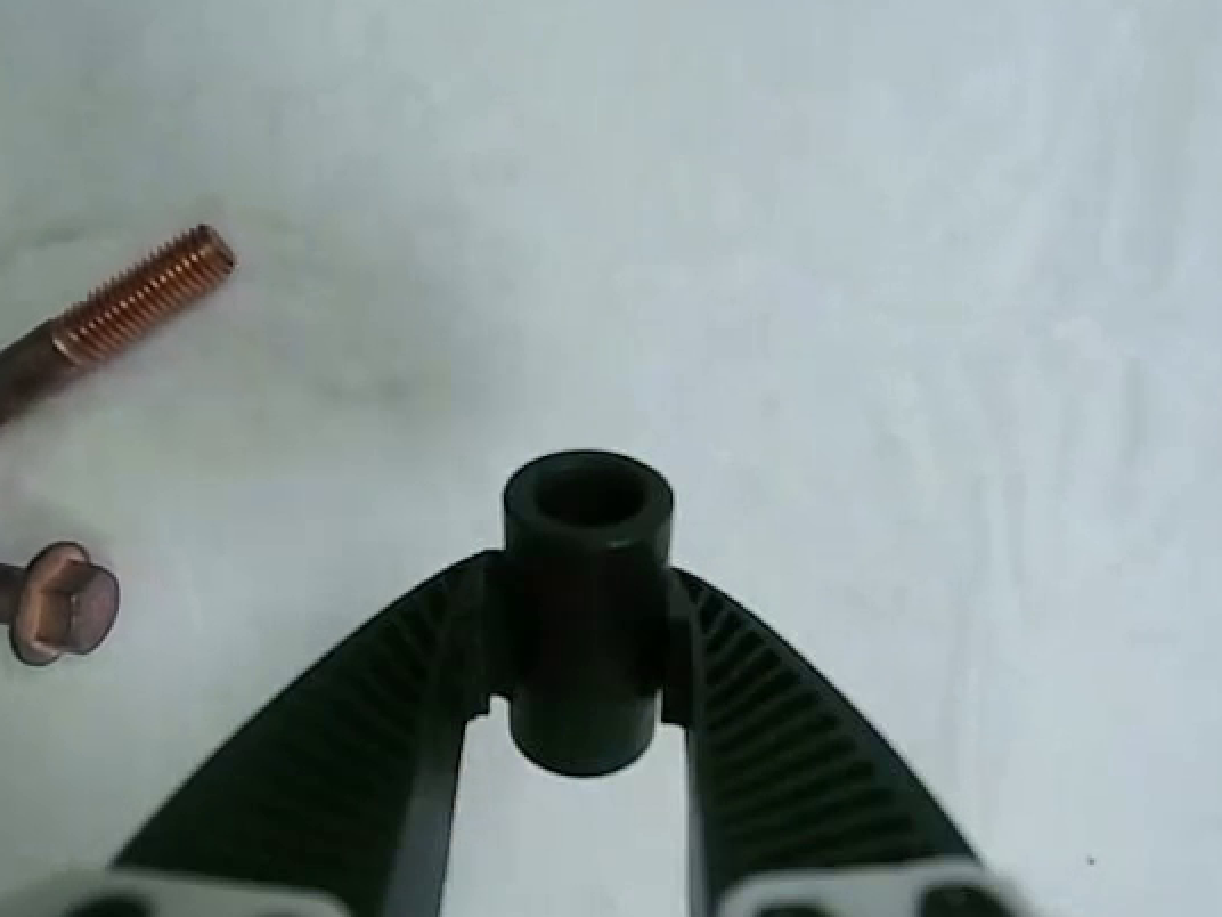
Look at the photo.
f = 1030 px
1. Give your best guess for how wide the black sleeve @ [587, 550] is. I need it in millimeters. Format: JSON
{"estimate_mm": 21}
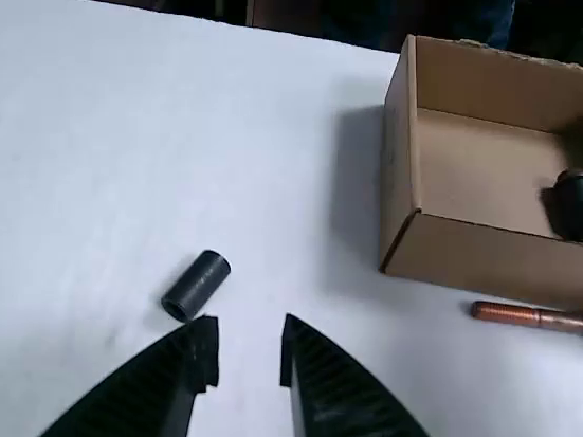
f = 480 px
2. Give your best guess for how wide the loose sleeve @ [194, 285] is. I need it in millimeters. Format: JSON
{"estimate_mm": 18}
